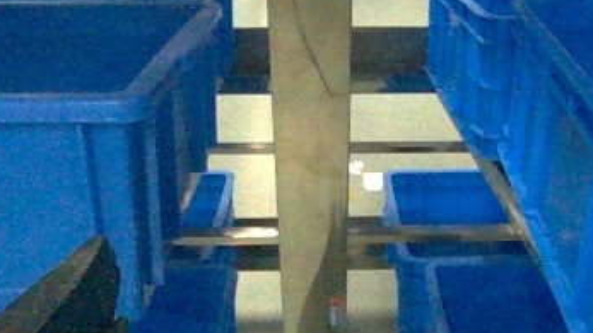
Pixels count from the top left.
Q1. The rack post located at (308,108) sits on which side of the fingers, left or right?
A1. From what I can see, left.

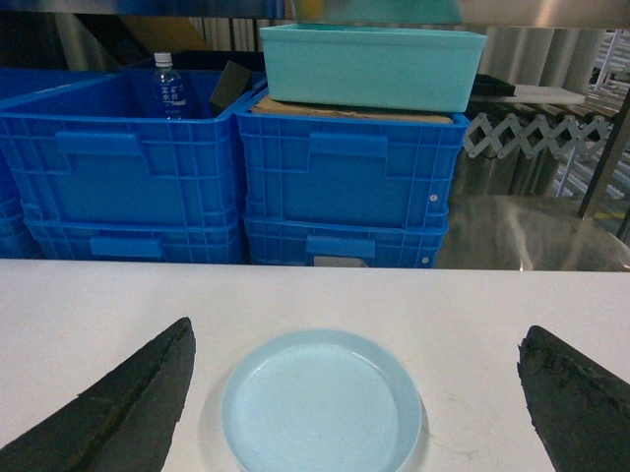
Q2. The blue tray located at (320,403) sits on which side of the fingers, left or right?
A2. From what I can see, left.

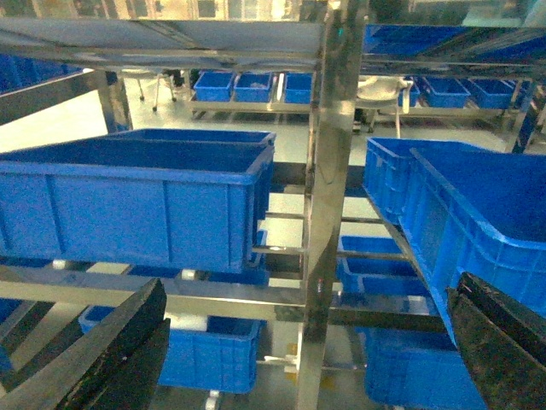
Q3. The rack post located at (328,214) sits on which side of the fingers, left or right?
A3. From what I can see, right.

